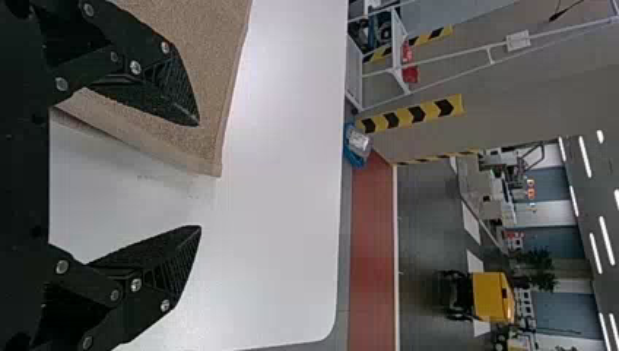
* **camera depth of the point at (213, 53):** 0.34 m
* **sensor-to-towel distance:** 0.31 m
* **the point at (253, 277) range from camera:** 0.35 m
